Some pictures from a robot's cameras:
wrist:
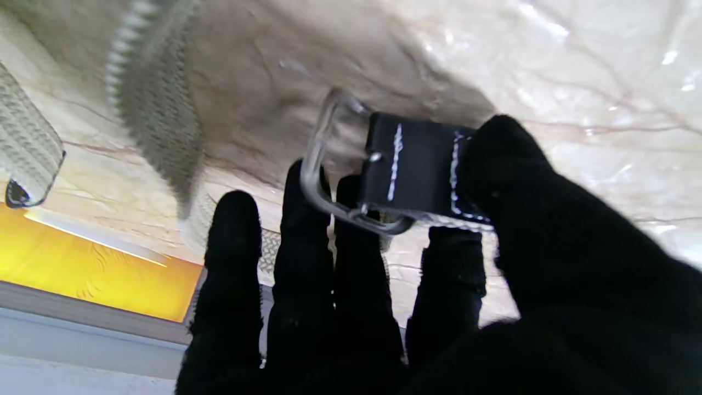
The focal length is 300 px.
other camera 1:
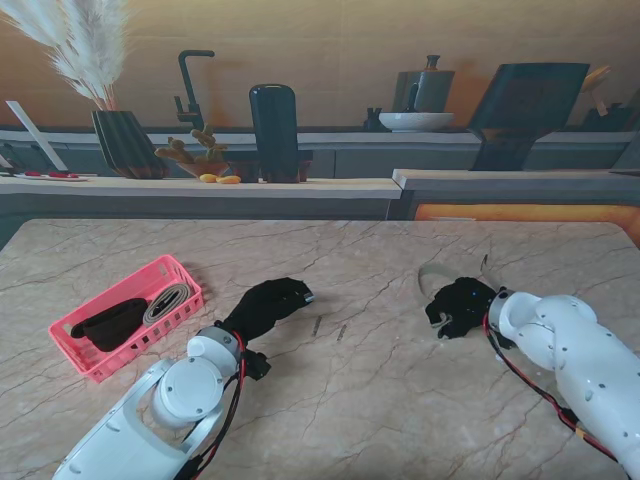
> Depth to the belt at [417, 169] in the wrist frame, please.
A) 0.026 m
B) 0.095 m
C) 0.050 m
B
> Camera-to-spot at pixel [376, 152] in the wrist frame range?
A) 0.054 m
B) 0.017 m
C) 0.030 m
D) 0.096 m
D
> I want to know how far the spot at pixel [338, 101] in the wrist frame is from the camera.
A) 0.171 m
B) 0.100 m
B
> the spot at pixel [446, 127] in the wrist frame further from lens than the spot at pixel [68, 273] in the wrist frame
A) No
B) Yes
A
